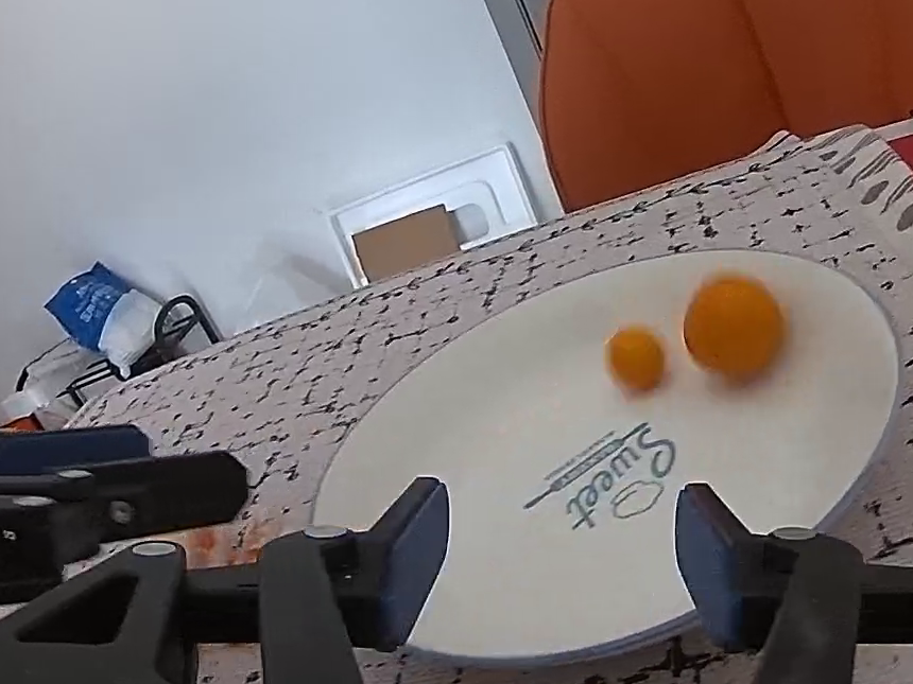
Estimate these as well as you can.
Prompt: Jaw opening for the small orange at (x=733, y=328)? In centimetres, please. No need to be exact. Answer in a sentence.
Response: Edge to edge, the small orange at (x=733, y=328) spans 4 centimetres.

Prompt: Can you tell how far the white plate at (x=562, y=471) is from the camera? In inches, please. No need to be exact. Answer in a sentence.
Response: From the lens, the white plate at (x=562, y=471) is about 11 inches away.

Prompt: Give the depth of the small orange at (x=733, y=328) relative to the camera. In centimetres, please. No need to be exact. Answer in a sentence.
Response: In this image, the depth of the small orange at (x=733, y=328) is roughly 27 centimetres.

